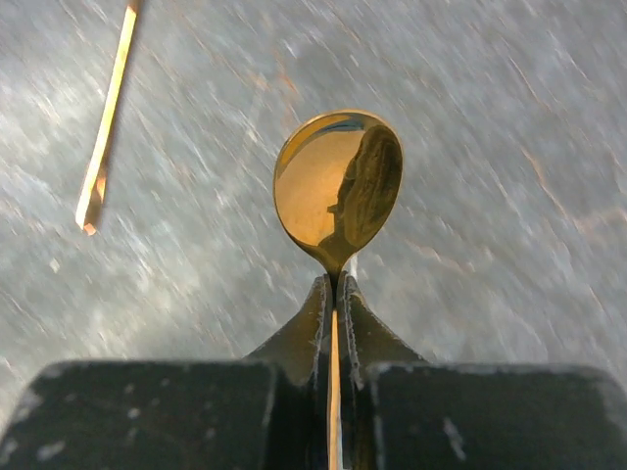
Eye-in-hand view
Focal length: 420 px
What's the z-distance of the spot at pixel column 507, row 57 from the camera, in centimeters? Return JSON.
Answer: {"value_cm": 27.3}
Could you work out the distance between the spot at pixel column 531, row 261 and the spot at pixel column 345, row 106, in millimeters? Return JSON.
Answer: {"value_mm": 178}
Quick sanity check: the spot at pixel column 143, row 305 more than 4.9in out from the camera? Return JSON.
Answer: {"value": true}
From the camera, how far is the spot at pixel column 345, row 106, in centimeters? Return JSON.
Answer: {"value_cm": 26.8}
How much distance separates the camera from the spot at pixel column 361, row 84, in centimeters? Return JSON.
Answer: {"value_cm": 26.6}
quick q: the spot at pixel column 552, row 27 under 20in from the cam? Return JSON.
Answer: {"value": true}
